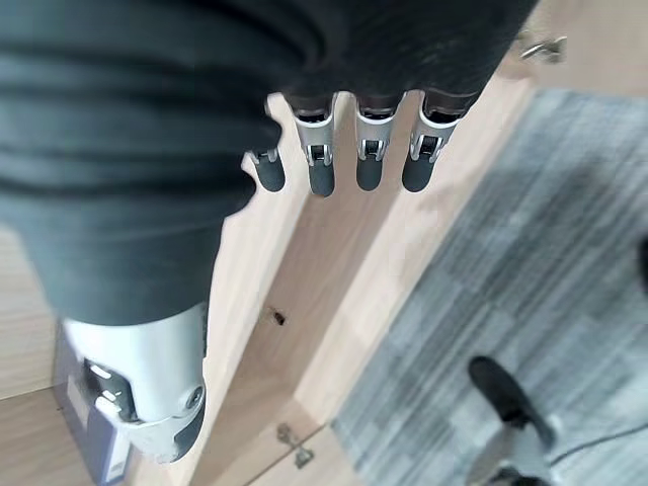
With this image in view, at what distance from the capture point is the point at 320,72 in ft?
0.221

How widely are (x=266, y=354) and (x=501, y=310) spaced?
0.571 meters

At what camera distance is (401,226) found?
0.635 m

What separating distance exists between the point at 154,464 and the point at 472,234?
0.642 meters

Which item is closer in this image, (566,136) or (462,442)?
(566,136)

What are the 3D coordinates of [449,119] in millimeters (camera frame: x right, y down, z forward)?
(53, -52, 121)

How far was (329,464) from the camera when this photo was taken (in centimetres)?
72.0

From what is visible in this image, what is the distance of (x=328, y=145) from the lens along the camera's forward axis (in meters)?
0.150

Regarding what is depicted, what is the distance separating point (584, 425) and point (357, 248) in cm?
49.2

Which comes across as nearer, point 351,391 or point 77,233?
point 77,233

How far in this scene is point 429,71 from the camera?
7.2 centimetres

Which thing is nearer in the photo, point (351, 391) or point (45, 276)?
point (45, 276)

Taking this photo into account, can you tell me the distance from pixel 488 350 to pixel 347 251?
0.334m

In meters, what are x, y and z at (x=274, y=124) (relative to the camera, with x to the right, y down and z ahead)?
(-0.007, -0.030, 0.071)

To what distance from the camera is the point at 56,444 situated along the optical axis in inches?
19.63

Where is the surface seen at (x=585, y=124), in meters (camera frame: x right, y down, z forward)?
(0.446, -0.215, 0.511)

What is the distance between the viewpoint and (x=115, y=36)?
4.3 centimetres

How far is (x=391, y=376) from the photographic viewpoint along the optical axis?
73.6 centimetres

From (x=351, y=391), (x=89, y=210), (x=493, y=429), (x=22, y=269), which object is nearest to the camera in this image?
(x=89, y=210)

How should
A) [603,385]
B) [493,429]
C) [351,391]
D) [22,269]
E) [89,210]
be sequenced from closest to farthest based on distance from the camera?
1. [89,210]
2. [22,269]
3. [603,385]
4. [493,429]
5. [351,391]

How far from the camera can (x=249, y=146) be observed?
2.62 inches

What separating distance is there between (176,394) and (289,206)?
0.156 meters

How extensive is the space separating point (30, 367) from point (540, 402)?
86.4 cm
